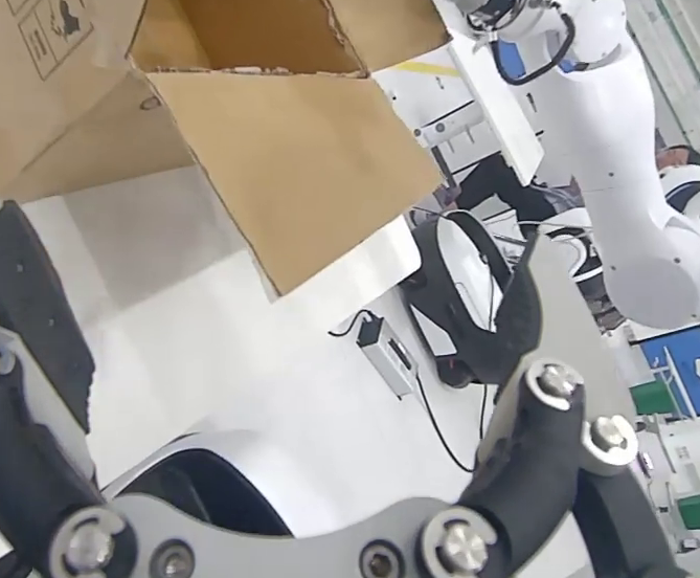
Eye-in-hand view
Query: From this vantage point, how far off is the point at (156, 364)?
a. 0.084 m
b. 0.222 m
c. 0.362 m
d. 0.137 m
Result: c
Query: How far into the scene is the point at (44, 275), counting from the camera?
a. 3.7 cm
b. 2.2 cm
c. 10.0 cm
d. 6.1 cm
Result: c
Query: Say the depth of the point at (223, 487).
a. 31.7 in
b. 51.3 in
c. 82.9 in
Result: a
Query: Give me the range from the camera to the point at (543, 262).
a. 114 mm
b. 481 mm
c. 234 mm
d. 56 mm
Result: a
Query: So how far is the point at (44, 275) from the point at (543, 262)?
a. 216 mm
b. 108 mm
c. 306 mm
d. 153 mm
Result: b
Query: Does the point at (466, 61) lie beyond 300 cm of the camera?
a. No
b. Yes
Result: a
